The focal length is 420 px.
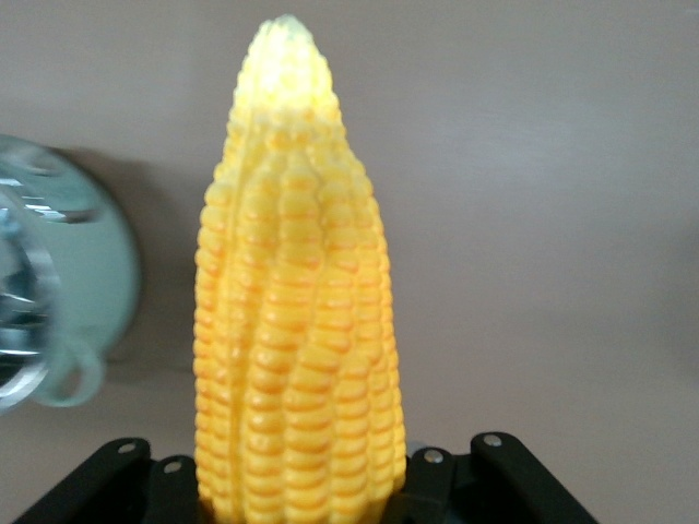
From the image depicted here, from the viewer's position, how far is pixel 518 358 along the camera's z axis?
45.3 cm

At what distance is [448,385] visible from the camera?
465mm

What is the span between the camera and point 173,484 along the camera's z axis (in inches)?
3.96

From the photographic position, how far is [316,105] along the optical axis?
90 mm

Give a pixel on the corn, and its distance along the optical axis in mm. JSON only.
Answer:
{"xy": [296, 328], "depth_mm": 82}

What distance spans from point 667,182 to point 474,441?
0.425m

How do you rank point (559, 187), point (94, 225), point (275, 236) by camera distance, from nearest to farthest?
point (275, 236)
point (94, 225)
point (559, 187)

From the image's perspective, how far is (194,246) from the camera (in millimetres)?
447

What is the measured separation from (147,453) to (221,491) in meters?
0.033

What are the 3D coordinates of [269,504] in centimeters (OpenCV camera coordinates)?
(-1.6, 4.7, 8.2)

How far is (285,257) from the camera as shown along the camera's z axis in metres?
0.081

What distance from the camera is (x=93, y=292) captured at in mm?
371

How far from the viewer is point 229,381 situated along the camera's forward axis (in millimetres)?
83

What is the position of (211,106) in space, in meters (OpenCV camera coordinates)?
(-0.139, -0.155, 0.414)

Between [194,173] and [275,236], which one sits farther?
[194,173]

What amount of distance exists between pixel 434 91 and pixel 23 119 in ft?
1.360

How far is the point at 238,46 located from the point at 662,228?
1.479 ft

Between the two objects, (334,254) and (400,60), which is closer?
(334,254)
